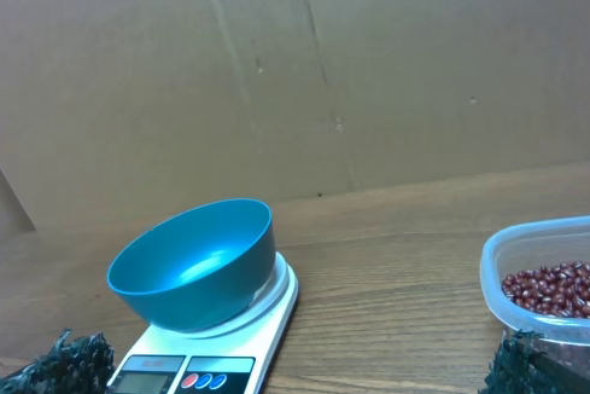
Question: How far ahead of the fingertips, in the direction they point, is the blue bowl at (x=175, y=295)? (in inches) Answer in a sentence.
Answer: Depth-wise, along the approach, the blue bowl at (x=175, y=295) lies in front of the fingers by 7.4 inches.

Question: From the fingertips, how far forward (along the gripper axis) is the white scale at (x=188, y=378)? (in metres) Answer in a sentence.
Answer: The remaining forward travel before the fingers are even with the white scale at (x=188, y=378) is 0.175 metres.

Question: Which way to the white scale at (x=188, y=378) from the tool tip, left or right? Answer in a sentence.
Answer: Compared with the jaws, the white scale at (x=188, y=378) is off to the left.

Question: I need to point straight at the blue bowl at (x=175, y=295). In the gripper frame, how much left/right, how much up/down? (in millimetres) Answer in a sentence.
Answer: To center the blue bowl at (x=175, y=295) on the tool axis, the gripper moves 105 millimetres to the left and 120 millimetres down.

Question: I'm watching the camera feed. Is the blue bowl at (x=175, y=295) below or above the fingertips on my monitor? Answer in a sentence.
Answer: In the shot, the blue bowl at (x=175, y=295) is above the fingertips.

